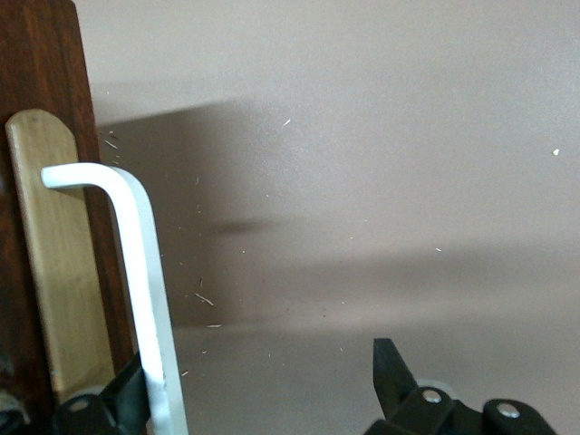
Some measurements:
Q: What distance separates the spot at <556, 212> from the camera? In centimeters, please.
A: 24.3
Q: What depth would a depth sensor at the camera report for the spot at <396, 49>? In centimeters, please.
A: 24.7
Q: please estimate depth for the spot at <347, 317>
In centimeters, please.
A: 26.6
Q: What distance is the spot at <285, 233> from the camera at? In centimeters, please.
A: 26.6
